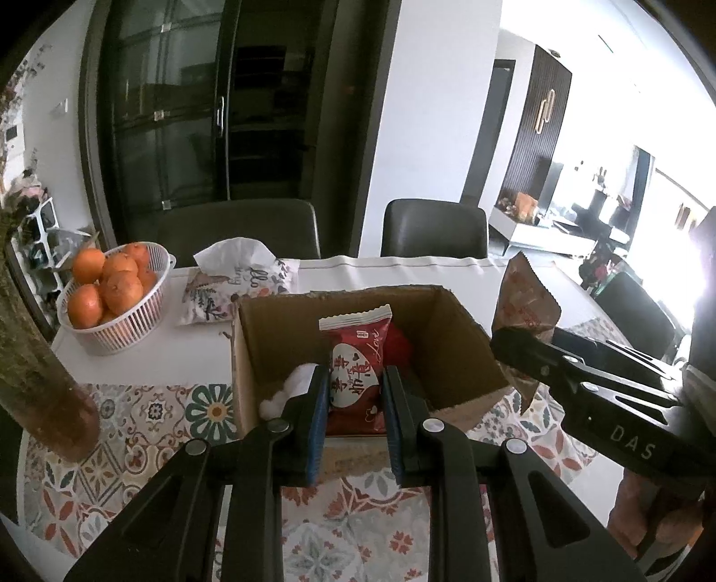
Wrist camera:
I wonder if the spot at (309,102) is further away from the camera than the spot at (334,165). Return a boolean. False
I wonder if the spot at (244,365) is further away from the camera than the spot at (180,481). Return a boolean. True
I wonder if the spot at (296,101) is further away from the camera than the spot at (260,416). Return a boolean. True
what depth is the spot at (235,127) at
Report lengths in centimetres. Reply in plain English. Its depth is about 111.4 centimeters.
